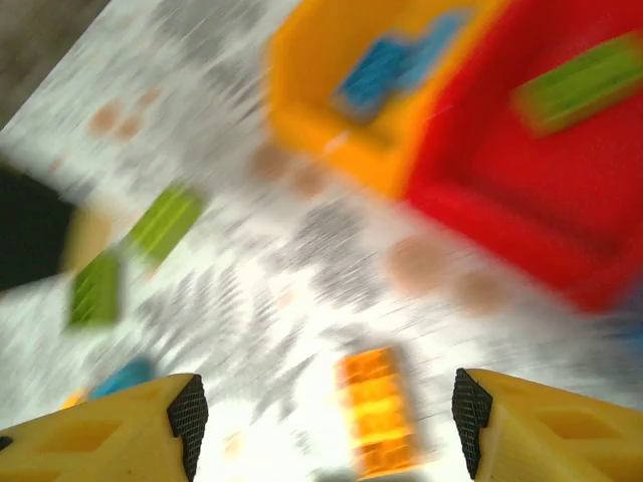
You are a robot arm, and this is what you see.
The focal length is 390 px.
From the wrist camera's view, if the gripper slides left, is it moving away from or toward the green brick at (604,74)? -> away from
To grab the green brick at (604,74), should the gripper head left or right in the camera's view? -> right
